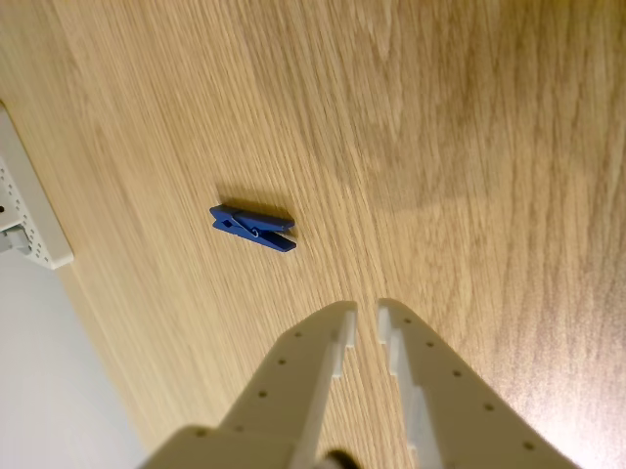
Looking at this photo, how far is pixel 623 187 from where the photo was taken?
0.266 feet

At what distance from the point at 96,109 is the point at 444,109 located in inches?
7.96

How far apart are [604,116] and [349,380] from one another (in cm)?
15.3

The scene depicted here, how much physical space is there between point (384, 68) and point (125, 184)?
0.599ft

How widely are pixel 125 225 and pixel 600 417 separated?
0.28 meters

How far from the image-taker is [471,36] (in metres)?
0.09

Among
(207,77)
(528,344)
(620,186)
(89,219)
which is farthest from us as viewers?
(89,219)

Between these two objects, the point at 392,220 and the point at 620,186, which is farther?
the point at 392,220

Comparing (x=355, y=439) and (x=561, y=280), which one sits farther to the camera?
(x=355, y=439)

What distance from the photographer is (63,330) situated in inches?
17.79

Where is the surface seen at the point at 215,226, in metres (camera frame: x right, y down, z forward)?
(-0.038, 0.002, 0.189)

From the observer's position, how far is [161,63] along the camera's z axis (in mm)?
176

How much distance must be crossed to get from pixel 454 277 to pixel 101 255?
0.953ft

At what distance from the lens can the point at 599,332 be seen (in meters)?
0.10

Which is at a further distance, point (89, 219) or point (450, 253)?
point (89, 219)

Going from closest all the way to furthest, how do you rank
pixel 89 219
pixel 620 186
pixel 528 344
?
pixel 620 186 < pixel 528 344 < pixel 89 219

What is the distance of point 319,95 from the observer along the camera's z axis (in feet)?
0.44

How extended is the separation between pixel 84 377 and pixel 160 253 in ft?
1.09

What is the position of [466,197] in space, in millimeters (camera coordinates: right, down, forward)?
(44, -6, 114)

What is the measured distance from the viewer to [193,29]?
0.15 metres

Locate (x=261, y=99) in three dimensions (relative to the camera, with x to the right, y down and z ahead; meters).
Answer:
(-0.015, -0.042, 0.150)

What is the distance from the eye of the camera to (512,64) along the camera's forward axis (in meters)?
0.09

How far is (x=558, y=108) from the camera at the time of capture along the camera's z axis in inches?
3.39
